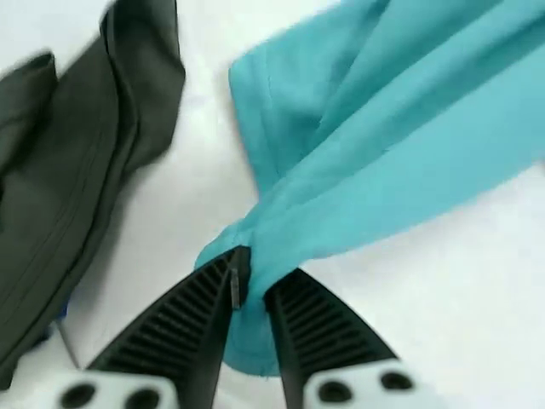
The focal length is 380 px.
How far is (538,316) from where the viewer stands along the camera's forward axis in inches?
6.90

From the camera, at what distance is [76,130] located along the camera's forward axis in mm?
208

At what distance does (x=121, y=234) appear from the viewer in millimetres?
236

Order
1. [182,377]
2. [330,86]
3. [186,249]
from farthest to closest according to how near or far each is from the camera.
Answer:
[186,249]
[330,86]
[182,377]

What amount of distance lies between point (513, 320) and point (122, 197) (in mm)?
216

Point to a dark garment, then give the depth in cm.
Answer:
(77, 169), 20.6 cm

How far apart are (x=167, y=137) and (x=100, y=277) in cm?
10.6

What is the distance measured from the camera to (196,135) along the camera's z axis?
0.21 m

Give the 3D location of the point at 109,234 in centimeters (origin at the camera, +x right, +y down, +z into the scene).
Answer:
(-10.0, 1.8, 23.8)

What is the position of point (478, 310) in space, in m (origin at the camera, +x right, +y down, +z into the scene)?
(0.098, 0.050, 0.183)

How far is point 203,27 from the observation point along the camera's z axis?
202 millimetres

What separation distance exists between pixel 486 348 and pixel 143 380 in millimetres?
172

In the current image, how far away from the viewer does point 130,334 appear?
88mm

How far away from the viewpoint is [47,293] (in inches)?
7.88

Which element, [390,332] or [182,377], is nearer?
[182,377]

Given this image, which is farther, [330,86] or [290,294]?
[330,86]

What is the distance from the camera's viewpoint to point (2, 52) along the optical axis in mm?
246

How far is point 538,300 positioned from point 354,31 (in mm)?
148
